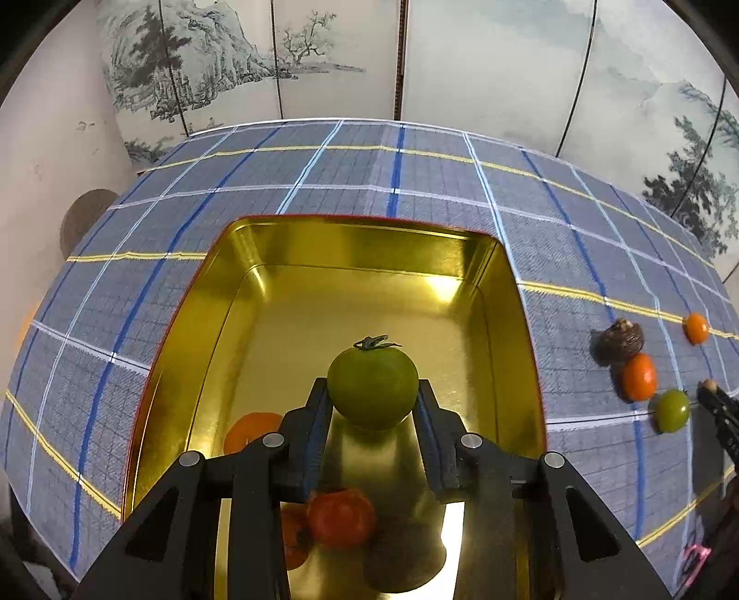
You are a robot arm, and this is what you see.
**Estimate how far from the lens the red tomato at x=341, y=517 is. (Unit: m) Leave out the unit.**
0.094

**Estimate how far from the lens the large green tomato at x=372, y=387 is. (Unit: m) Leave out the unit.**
0.101

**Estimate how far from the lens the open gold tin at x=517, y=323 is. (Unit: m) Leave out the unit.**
0.130

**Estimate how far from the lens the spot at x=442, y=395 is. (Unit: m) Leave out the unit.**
0.153

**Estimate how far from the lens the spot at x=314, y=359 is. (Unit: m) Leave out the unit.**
0.163

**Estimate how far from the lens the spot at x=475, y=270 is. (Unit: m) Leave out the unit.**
0.184

